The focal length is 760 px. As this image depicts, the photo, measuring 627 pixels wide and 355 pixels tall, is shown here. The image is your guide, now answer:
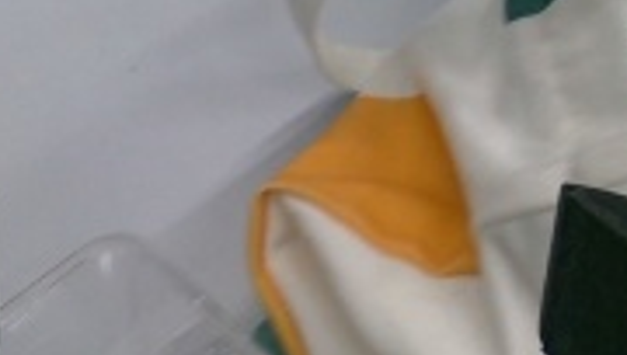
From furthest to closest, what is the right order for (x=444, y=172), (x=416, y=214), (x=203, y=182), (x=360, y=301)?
(x=203, y=182)
(x=444, y=172)
(x=416, y=214)
(x=360, y=301)

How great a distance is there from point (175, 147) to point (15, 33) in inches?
4.02

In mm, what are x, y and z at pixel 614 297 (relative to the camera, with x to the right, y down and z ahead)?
(33, 14, 91)

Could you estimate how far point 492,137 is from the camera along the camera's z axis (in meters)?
0.21

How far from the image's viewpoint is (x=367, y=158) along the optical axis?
9.90 inches

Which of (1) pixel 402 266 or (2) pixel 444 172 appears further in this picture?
(2) pixel 444 172

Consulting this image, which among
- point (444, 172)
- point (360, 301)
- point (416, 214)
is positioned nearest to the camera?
point (360, 301)

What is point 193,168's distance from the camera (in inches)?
11.56

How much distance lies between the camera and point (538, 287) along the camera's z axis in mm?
184

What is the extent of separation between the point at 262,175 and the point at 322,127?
0.04 metres

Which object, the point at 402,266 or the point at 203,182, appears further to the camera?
the point at 203,182

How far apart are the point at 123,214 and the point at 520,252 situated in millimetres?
149

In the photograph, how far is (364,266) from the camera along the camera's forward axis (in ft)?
0.65

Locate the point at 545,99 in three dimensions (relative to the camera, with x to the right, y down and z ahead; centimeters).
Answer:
(5.9, -2.0, 20.9)

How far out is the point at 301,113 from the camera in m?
0.32

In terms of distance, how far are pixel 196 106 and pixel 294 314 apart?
13.5cm

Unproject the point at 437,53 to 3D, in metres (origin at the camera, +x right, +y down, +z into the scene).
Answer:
(0.041, -0.043, 0.273)

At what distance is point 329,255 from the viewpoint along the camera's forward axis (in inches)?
7.84

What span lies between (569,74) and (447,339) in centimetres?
7.6

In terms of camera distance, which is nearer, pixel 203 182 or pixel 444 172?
pixel 444 172

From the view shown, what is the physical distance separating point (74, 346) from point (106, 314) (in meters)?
0.01

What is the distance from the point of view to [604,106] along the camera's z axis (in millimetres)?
198

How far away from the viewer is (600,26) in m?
0.20
